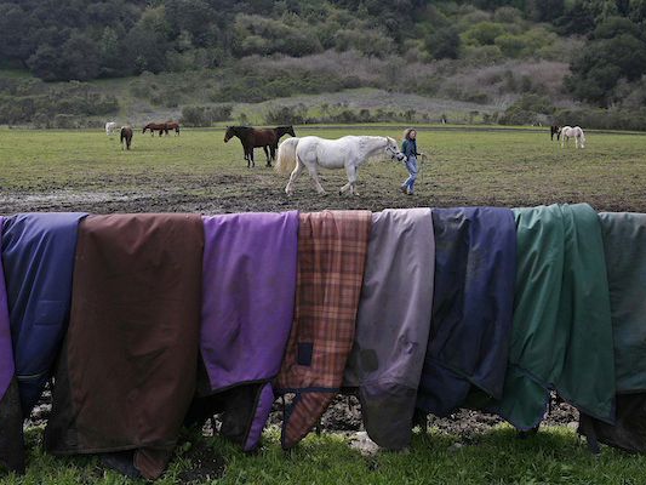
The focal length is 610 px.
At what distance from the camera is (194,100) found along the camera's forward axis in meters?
64.1

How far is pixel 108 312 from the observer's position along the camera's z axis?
3.04 meters

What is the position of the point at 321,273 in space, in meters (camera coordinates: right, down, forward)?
(-0.01, 0.16, 3.23)

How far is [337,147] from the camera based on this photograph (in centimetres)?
1375

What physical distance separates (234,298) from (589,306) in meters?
1.79

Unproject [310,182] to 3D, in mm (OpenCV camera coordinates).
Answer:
(-321, -1597, 16228)

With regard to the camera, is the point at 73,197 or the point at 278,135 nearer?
the point at 73,197

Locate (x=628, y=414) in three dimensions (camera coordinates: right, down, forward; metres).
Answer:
(1.57, 0.88, 3.11)

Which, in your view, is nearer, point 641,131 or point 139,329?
point 139,329

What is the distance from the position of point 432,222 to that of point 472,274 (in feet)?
1.12

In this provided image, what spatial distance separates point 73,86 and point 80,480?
239 ft

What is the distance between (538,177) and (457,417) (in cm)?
1454

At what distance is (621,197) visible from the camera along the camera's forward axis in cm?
1333

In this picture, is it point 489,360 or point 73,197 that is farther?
point 73,197

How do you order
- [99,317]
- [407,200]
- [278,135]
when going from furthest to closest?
[278,135]
[407,200]
[99,317]

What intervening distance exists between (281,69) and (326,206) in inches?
2785

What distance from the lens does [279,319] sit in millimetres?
3151

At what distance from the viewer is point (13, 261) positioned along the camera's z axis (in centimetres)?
307

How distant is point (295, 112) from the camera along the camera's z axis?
4852 centimetres

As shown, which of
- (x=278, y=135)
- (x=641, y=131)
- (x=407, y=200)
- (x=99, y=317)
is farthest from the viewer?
(x=641, y=131)

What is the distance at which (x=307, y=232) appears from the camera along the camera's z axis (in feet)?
10.7

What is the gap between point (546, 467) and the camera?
303 centimetres

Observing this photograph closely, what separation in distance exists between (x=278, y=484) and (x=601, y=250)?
1.98 metres
